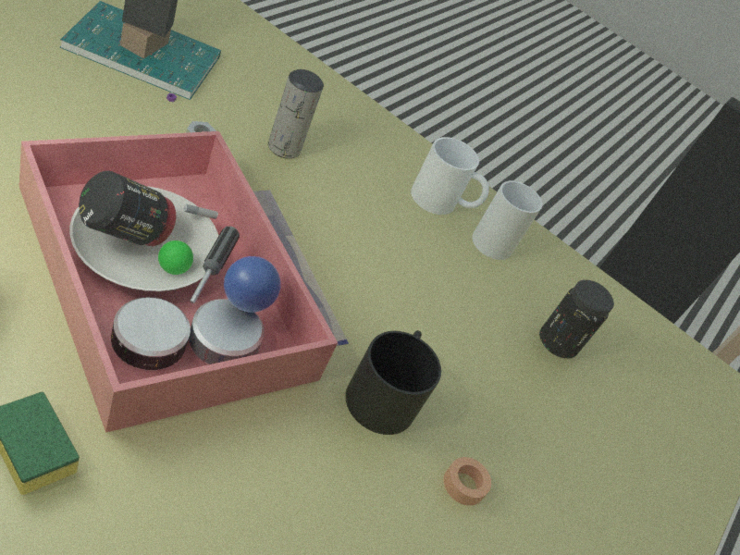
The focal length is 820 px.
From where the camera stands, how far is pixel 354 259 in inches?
46.11

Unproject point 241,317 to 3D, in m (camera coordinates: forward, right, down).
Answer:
(0.980, -0.153, 0.048)

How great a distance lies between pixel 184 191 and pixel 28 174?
215 millimetres

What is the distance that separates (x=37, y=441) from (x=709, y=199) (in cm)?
179.3

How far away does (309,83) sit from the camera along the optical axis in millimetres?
1191

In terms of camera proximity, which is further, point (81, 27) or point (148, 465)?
point (81, 27)

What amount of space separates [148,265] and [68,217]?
12.2cm

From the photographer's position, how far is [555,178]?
9.186 ft

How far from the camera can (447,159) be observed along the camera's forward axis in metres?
1.320

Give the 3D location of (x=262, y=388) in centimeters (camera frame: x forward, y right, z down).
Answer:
(95.2, -12.5, 12.9)

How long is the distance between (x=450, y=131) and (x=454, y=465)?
1.962 meters

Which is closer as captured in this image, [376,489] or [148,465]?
[148,465]

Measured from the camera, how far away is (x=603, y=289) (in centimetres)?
113.4

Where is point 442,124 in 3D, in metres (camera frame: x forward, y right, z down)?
(2.797, 0.247, -0.520)

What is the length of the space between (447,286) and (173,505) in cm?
52.6

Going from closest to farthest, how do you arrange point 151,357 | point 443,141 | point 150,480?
point 150,480, point 151,357, point 443,141

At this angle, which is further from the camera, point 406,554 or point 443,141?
point 443,141

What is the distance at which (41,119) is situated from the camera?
1.152 metres

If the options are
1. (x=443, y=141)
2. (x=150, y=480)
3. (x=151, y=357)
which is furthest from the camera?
(x=443, y=141)

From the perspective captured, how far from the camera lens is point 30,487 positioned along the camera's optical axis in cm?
78.7

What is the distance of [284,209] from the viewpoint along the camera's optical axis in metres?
1.194

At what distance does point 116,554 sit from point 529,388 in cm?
57.6

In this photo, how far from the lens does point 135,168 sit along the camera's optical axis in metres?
1.114
